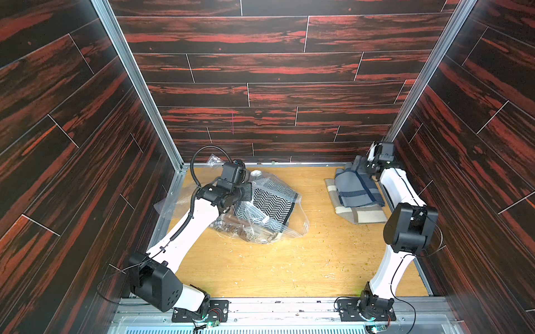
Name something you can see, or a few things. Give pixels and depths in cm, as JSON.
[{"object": "clear plastic vacuum bag", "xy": [275, 212], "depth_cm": 88.0}, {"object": "black white herringbone scarf", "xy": [272, 204], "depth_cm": 89.7}, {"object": "beige striped scarf", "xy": [372, 213], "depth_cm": 96.6}]
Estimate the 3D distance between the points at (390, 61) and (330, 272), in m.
0.880
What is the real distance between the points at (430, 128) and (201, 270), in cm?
111.0
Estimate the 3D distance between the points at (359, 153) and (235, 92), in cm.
78.1
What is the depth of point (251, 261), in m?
0.871
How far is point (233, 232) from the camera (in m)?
0.921
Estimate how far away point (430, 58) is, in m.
0.798
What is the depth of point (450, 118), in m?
0.738
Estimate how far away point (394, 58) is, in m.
0.801
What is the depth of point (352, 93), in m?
0.911
